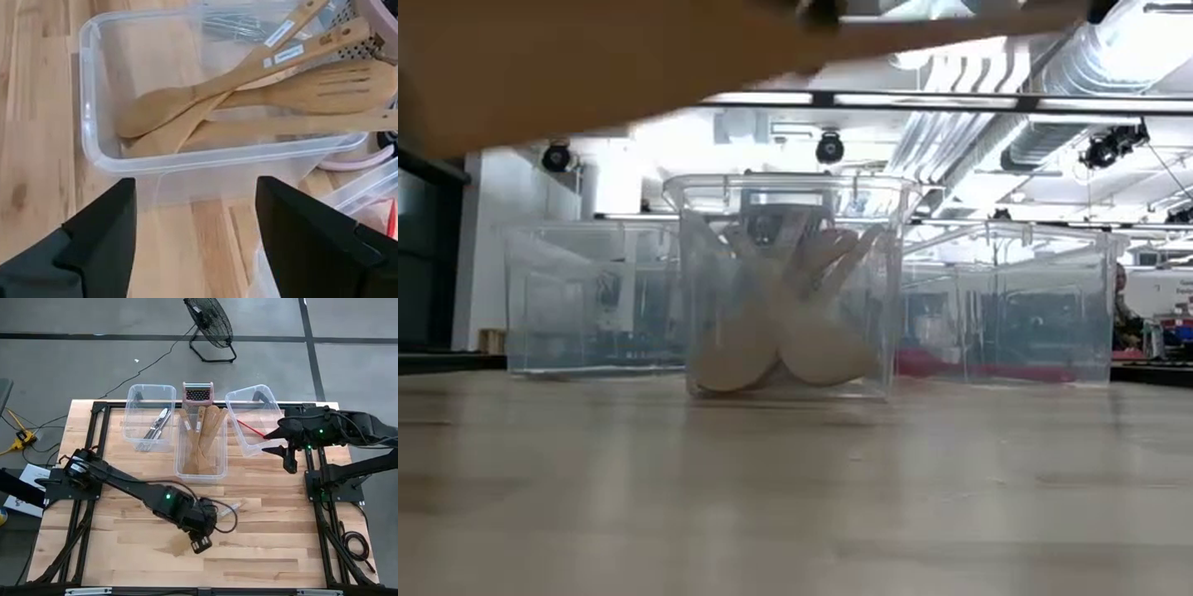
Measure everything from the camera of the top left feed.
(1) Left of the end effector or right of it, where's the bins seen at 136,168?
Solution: left
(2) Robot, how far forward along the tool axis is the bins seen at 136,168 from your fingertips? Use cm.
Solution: 17.1 centimetres
